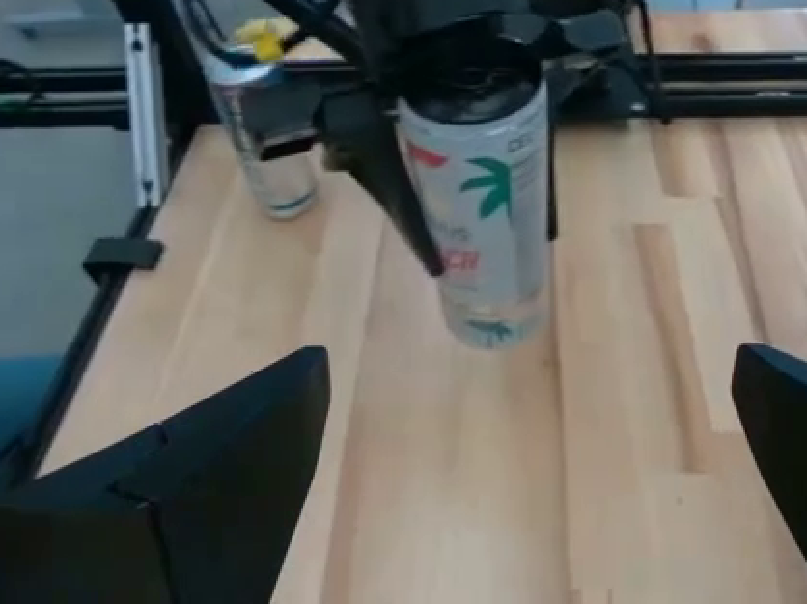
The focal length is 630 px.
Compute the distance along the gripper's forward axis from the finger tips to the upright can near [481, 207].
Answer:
15.2 cm.
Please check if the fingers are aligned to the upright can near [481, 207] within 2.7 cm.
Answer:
Yes.
